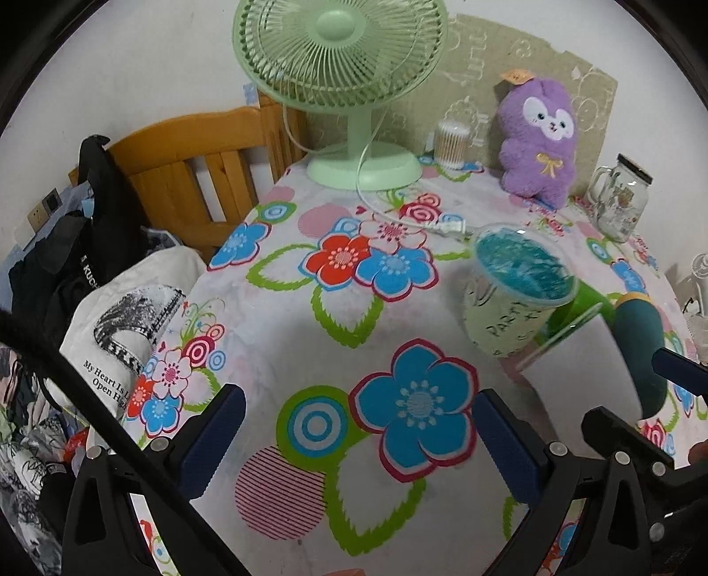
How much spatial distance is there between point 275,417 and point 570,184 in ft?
1.606

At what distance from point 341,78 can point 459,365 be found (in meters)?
0.278

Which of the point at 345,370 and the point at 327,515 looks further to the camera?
the point at 345,370

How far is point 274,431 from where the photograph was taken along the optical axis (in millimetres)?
155

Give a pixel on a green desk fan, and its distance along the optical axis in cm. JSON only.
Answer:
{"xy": [349, 89], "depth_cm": 20.7}

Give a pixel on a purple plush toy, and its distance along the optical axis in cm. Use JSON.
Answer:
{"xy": [539, 137], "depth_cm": 26.4}

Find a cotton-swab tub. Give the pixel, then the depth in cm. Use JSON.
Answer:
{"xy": [451, 139], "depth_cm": 34.6}

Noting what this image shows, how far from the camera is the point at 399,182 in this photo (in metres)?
0.335

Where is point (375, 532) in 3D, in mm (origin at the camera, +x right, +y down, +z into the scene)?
(10, 126, 116)

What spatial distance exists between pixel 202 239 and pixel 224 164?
10.74 inches

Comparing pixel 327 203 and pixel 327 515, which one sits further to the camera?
pixel 327 203

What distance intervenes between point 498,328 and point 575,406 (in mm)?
71

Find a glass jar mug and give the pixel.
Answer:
(620,199)

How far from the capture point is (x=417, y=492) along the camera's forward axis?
13.0cm

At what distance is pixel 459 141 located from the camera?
1.128 ft

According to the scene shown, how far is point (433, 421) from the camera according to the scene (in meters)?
0.158

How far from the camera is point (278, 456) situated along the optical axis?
0.145 meters

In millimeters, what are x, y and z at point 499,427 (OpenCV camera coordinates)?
(52, 43, 82)

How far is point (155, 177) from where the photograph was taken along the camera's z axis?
1.617ft

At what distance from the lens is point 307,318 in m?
0.208

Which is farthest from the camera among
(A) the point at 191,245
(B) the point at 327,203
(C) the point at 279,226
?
(A) the point at 191,245
